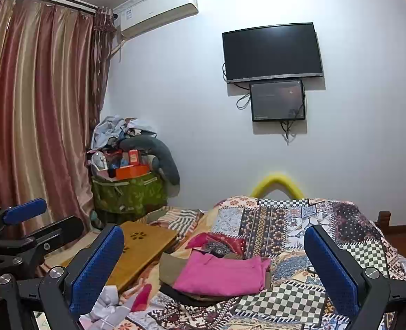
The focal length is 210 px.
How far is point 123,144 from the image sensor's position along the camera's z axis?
6.064 feet

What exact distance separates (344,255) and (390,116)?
1774 mm

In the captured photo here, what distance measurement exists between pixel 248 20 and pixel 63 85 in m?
1.713

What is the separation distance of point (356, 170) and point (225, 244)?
49.50 inches

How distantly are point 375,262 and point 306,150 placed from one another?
1152mm

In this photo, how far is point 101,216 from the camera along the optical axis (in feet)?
6.146

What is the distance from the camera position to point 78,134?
70.05 inches

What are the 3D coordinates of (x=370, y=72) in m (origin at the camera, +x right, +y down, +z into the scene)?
(1.249, -0.704, 1.145)

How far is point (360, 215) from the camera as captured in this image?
644 mm

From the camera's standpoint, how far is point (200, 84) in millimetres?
1728

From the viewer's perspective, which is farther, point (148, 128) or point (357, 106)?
point (148, 128)

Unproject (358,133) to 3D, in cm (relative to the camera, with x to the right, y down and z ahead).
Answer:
(115.9, -24.0, 128.6)

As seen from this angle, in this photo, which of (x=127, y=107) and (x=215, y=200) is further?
(x=127, y=107)

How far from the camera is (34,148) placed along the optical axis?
129.9 centimetres

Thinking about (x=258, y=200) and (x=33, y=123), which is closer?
(x=258, y=200)

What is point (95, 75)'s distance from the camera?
187.9 centimetres

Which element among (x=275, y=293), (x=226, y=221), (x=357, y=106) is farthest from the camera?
(x=357, y=106)

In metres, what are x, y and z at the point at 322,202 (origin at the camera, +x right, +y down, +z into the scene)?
(0.516, 0.161, 0.824)

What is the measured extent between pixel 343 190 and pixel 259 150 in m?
0.762

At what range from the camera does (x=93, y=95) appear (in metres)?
1.924

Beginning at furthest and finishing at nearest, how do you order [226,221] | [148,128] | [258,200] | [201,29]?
[148,128], [201,29], [258,200], [226,221]

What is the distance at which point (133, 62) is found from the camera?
1.973 m

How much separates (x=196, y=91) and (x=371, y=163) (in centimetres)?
155.5
